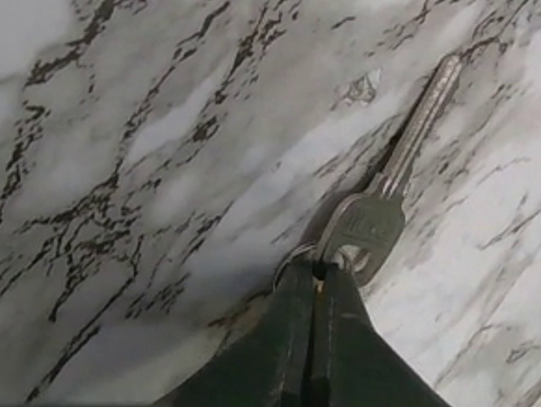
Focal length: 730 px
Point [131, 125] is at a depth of 11cm.
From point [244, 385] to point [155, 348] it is 6cm.
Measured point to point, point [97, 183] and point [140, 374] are 5cm apart.
